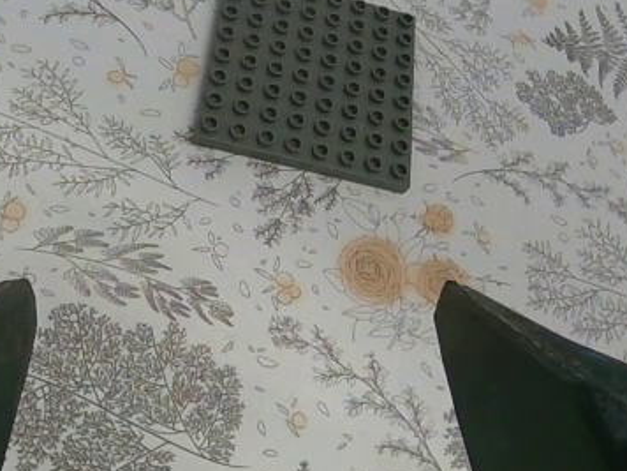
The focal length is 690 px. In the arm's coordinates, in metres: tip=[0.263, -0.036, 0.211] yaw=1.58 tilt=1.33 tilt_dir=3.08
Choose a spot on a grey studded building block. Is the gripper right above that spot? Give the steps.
Grey studded building block: at (310, 80)
Spot straight below the gripper: (128, 431)
Error right in the picture ≈ 0.090 m
Error up in the picture ≈ 0.202 m
Picture right, in the arm's axes = (cos(yaw), sin(yaw)) = (cos(1.58), sin(1.58)) = (-0.009, 1.000)
Picture up, in the arm's axes = (-sin(yaw), cos(yaw)) = (-1.000, -0.009)
Move = error right · picture right + error up · picture up = 0.090 · (-0.009, 1.000) + 0.202 · (-1.000, -0.009) = (-0.203, 0.088) m
Target = tip + move = (0.263, -0.036) + (-0.203, 0.088) = (0.060, 0.052) m
Length of the move = √((-0.203)² + 0.088²) = 0.221 m
Lined up (within 0.02 m)? 0.221 ≥ 0.02, so no
